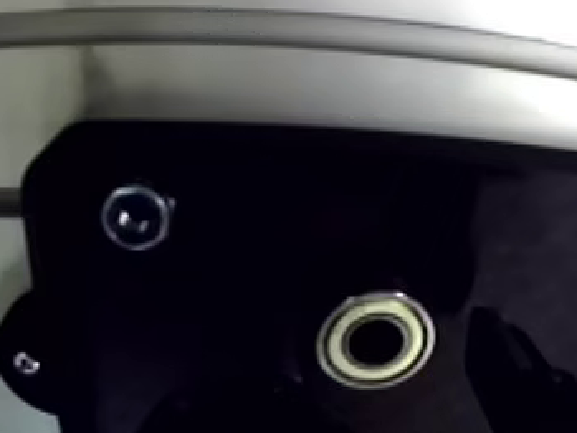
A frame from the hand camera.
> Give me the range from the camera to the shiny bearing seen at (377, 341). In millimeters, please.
181 millimeters
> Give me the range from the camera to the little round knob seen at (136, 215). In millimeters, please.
158 millimeters
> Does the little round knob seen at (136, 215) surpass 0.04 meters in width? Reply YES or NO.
NO
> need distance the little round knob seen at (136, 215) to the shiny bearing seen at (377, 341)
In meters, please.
0.077 meters
